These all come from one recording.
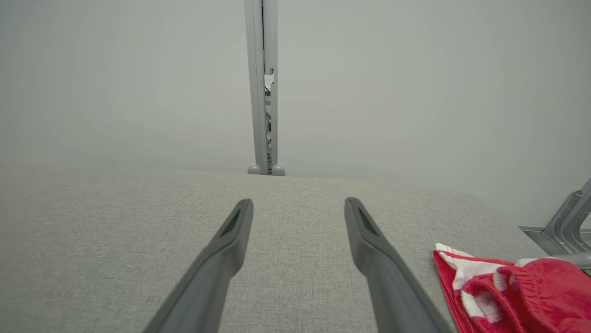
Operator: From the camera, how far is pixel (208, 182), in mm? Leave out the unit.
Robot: 358
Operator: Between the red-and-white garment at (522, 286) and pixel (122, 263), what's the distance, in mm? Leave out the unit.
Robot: 342
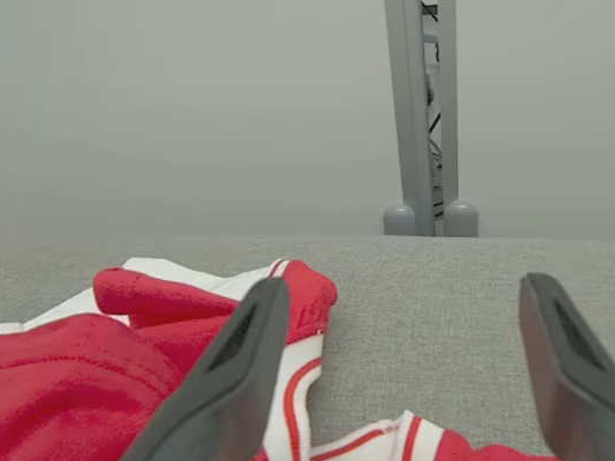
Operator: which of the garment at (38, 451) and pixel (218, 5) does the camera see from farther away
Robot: pixel (218, 5)
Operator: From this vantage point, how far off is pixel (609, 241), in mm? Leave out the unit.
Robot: 338
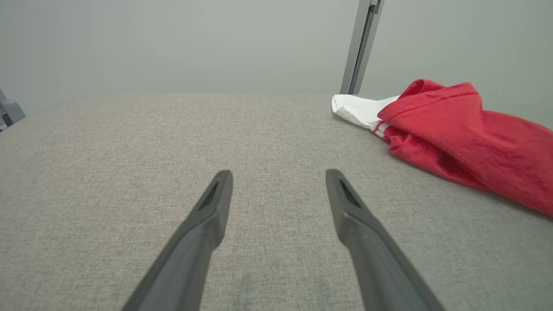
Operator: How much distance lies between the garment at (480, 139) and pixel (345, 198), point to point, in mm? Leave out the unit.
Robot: 195
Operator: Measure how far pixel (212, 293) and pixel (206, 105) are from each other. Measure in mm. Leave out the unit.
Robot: 272
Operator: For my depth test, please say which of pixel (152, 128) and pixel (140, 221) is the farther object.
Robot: pixel (152, 128)
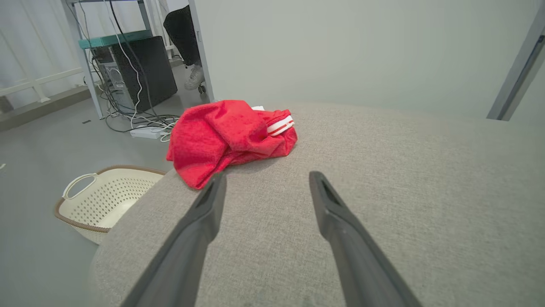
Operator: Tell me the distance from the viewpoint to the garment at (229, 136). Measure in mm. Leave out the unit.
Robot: 256
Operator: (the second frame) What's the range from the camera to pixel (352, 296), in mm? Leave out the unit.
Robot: 320
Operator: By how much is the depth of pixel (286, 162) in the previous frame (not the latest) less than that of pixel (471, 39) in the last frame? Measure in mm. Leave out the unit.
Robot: 278
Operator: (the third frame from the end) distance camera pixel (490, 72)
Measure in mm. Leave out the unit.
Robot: 572
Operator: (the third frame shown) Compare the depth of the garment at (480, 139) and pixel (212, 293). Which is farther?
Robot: garment at (480, 139)
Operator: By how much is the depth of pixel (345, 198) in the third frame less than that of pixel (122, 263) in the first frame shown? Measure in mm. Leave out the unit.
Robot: 127
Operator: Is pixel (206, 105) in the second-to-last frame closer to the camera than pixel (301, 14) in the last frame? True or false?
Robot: true
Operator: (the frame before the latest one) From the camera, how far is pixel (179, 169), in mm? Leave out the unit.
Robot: 227
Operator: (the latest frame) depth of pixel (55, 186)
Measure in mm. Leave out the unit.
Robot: 883
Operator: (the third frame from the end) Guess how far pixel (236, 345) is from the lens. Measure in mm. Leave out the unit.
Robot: 92
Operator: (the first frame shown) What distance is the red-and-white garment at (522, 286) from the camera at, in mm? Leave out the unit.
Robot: 167
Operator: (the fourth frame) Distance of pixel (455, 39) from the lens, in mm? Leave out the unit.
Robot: 528
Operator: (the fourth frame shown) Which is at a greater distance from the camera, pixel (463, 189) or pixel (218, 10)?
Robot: pixel (218, 10)
